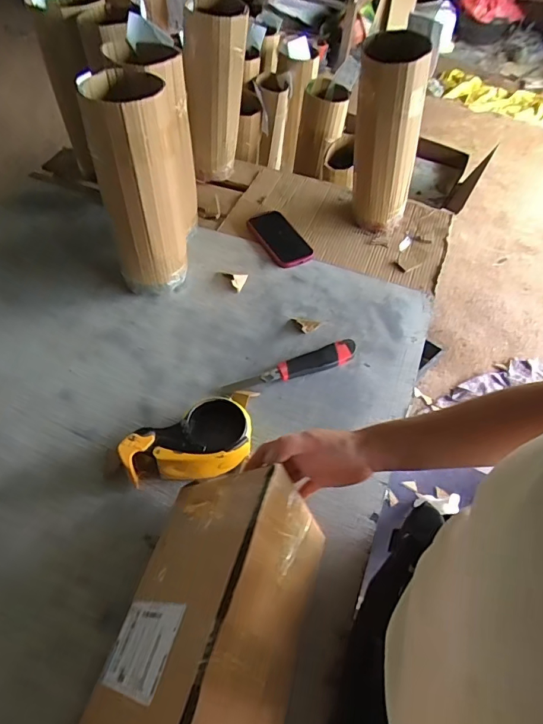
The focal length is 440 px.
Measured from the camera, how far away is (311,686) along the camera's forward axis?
1.549ft

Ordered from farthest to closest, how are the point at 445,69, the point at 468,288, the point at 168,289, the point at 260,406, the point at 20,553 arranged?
1. the point at 445,69
2. the point at 468,288
3. the point at 168,289
4. the point at 260,406
5. the point at 20,553

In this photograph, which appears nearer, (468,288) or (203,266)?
(203,266)

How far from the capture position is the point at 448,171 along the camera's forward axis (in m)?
1.521

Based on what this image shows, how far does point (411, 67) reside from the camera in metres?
0.602

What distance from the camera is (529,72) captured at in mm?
2242

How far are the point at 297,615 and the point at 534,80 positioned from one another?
279.4cm

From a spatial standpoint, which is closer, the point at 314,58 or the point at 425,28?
the point at 425,28

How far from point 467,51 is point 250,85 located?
1709mm

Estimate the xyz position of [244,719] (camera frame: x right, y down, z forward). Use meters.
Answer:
(-0.023, 0.300, 0.369)

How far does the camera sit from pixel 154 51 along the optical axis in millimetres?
664

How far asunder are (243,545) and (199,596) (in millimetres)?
63

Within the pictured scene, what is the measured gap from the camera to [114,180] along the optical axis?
0.614 m

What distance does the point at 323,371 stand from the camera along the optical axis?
69.2cm

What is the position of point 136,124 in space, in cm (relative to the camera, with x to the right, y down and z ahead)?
(-16.8, -29.5, 55.1)

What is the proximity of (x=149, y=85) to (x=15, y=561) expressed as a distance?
63.5 cm

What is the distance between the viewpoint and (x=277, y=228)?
875mm

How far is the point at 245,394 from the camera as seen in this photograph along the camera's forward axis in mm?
663

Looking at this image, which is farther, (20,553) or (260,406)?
(260,406)

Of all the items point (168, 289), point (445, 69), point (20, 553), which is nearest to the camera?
point (20, 553)

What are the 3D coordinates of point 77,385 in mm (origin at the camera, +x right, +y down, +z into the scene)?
(-299, 36, 679)

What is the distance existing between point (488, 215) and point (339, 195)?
134.0 cm

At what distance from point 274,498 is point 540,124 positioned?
2388mm
